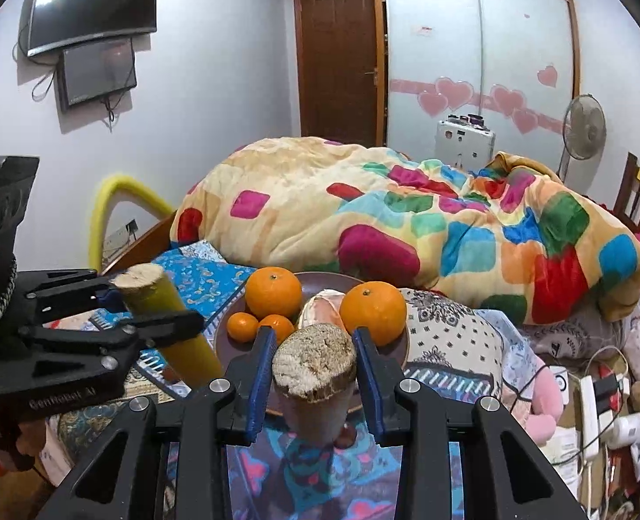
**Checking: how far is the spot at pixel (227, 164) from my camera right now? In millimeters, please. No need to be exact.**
It's roughly 757 millimeters from the lens.

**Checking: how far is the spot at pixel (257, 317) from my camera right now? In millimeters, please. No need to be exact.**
It's roughly 279 millimeters from the lens.

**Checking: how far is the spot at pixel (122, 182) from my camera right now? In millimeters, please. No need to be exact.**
It's roughly 1008 millimeters from the lens.

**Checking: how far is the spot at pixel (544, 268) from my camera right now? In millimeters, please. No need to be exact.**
It's roughly 407 millimeters from the lens.

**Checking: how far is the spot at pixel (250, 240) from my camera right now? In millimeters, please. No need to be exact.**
It's roughly 569 millimeters from the lens.

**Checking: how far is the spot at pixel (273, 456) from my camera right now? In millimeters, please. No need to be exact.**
It's roughly 171 millimeters from the lens.

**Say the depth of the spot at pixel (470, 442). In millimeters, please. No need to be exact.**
Roughly 57 millimeters.

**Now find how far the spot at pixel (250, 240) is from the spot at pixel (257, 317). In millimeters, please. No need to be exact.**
roughly 319 millimeters

